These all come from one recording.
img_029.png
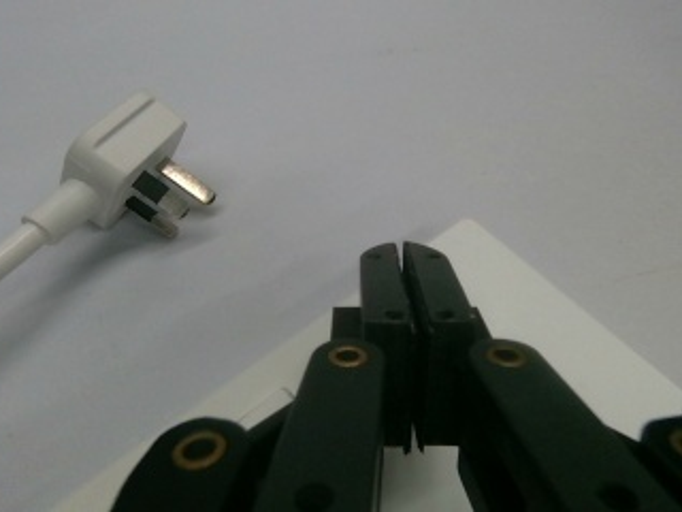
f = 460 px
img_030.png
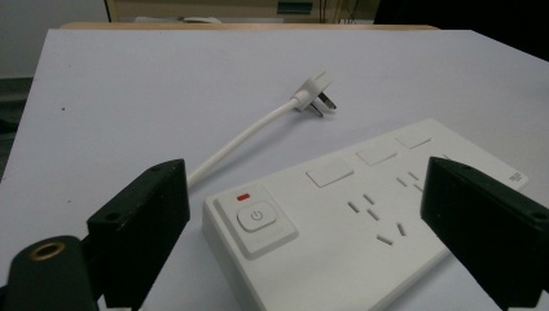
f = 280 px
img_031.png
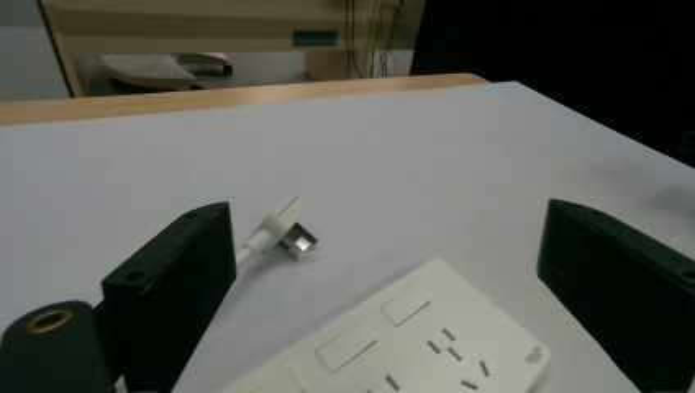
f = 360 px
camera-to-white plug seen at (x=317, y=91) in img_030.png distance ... 24.8cm
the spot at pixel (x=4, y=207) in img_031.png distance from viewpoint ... 24.3cm
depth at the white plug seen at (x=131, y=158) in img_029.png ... 13.2cm
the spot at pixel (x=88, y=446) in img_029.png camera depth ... 11.5cm
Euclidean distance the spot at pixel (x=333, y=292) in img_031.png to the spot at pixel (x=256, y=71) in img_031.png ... 205.1cm
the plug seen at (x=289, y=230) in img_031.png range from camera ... 24.0cm
